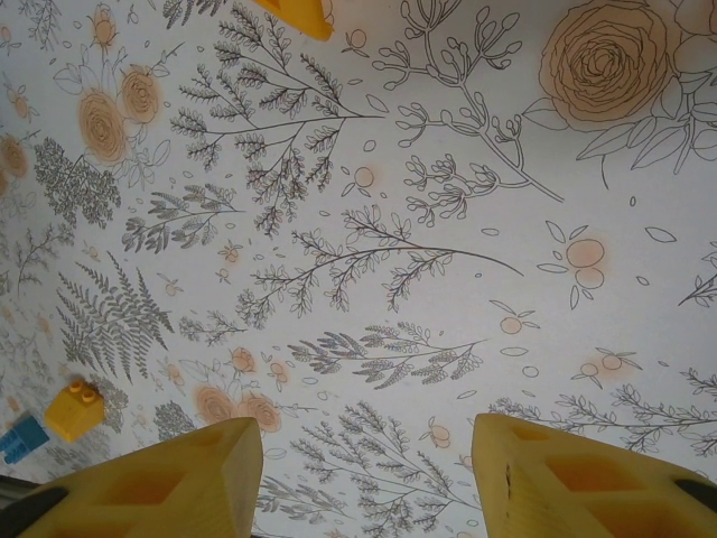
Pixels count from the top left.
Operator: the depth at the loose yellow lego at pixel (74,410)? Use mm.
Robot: 358 millimeters
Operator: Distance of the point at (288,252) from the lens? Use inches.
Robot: 8.9 inches
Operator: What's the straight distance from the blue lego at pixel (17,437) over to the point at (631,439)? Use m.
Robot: 0.545 meters
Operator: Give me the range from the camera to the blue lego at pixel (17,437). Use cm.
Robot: 44.4 centimeters
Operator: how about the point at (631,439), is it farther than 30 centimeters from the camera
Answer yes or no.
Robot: no
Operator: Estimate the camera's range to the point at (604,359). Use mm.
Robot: 173 millimeters
